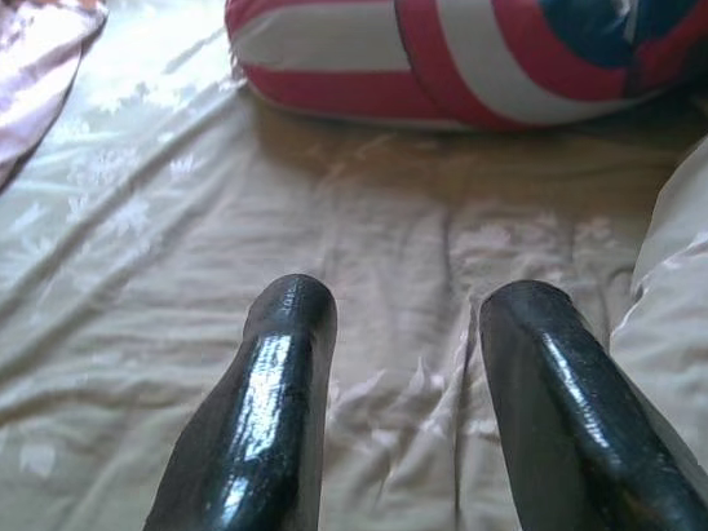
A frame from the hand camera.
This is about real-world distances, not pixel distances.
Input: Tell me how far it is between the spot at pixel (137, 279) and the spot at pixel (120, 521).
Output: 23.3 centimeters
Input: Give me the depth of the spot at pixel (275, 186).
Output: 61.2 centimeters
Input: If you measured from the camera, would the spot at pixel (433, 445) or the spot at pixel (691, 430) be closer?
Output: the spot at pixel (691, 430)
